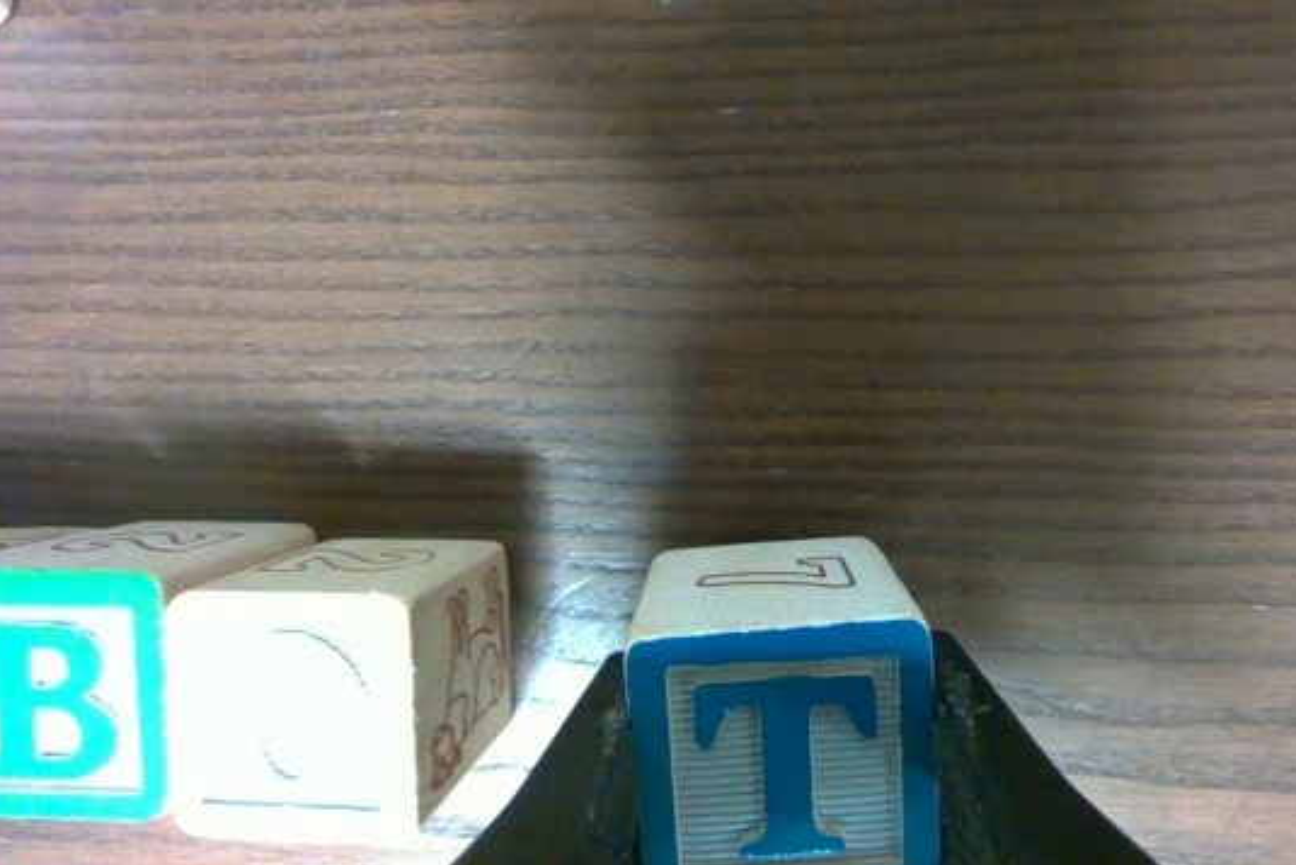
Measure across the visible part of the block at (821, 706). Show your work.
Physical size ~ 3.0 cm
Endpoints: (629, 713), (932, 703)
Size in pixels = sqrt((932 - 629)**2 + (713 - 703)**2) = 303 px
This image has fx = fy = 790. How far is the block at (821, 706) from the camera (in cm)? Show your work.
Distance = focal length * physical size / size in pixels = 790 * 3.0 / 303 = 7.8 cm
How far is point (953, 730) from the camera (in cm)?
7.3
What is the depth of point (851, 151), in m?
0.112
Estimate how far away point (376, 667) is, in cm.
8.9
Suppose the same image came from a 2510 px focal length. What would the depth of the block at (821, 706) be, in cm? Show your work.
Distance = focal length * physical size / size in pixels = 2510 * 3.0 / 303 = 24.9 cm
